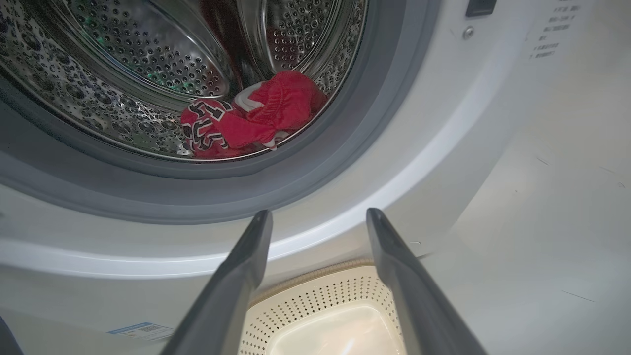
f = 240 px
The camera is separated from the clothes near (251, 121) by 25.9 centimeters.
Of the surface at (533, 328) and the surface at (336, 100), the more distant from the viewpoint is the surface at (533, 328).
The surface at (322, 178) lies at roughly 23.3 centimeters from the camera.
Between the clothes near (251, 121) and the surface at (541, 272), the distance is 59.8 centimeters.
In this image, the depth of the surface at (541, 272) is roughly 44.9 centimeters.
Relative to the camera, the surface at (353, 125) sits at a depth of 20.6 centimeters.
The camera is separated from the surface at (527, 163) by 63.2 centimeters.
